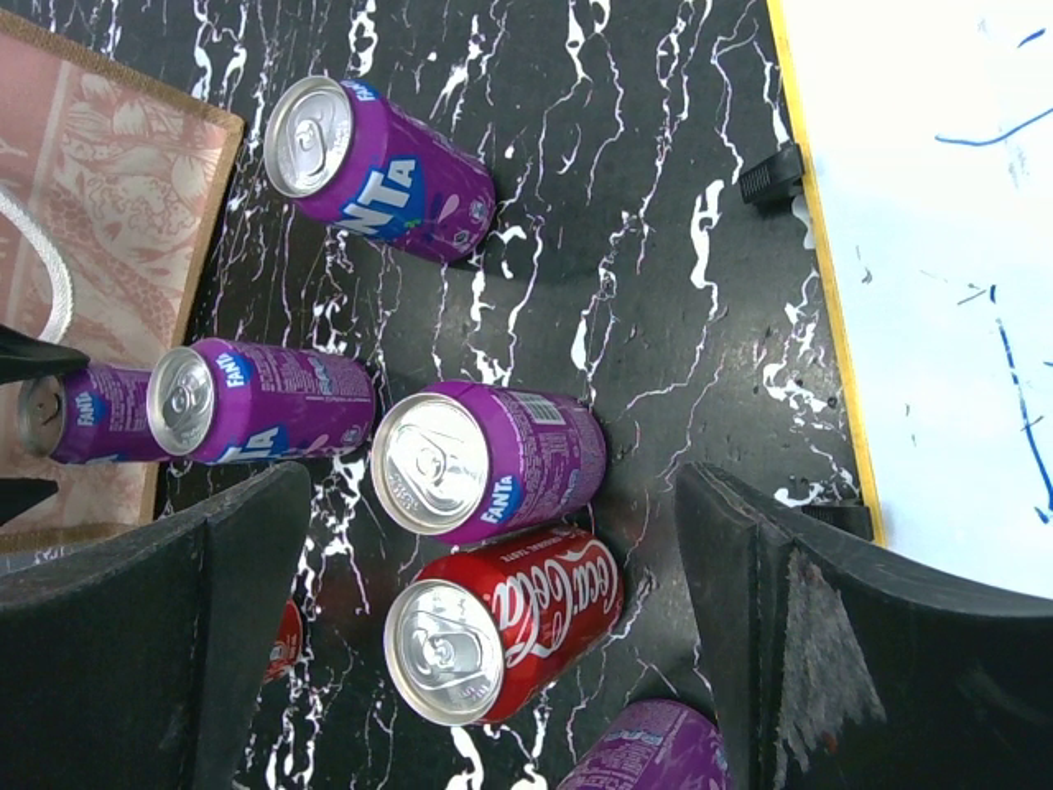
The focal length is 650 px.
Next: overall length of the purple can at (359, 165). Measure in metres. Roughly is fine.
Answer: 0.12
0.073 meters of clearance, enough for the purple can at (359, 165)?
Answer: yes
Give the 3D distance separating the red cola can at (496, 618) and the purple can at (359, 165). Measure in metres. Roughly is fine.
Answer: 0.20
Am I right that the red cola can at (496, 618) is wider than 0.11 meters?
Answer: no
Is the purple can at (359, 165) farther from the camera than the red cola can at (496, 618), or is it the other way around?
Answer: purple can
